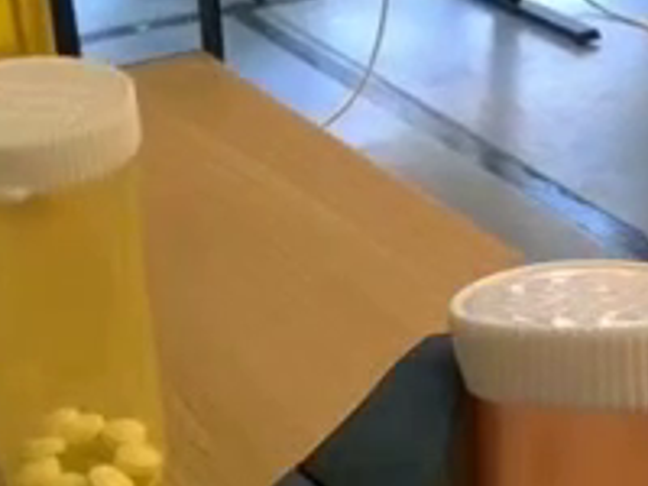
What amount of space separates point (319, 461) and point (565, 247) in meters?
2.064

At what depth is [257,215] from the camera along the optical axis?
0.752ft

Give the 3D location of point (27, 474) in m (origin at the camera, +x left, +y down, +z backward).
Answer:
(0.040, 0.032, -0.155)

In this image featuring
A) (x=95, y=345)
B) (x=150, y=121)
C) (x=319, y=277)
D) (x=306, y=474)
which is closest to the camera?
(x=306, y=474)

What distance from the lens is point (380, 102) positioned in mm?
2673

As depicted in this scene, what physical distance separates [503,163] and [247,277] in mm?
2229

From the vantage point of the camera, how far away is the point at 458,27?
310.8cm

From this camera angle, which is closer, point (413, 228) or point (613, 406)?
point (613, 406)

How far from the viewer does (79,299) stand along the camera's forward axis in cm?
13.9

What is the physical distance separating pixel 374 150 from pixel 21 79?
2327 millimetres

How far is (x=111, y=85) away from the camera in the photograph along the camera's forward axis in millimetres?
134

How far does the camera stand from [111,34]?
3.051 m

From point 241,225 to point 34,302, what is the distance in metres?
0.091

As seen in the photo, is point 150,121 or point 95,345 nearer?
point 95,345

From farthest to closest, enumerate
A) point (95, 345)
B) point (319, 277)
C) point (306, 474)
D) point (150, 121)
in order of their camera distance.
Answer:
point (150, 121) > point (319, 277) > point (95, 345) > point (306, 474)

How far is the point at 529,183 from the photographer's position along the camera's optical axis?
90.56 inches

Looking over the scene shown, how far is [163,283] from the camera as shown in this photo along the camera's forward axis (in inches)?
8.23

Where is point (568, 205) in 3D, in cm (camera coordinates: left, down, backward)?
(-52.9, -8.0, -221.4)

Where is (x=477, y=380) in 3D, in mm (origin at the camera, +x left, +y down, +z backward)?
(-13, 12, -89)

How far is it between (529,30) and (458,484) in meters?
3.120

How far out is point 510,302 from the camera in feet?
0.307

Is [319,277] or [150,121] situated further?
[150,121]
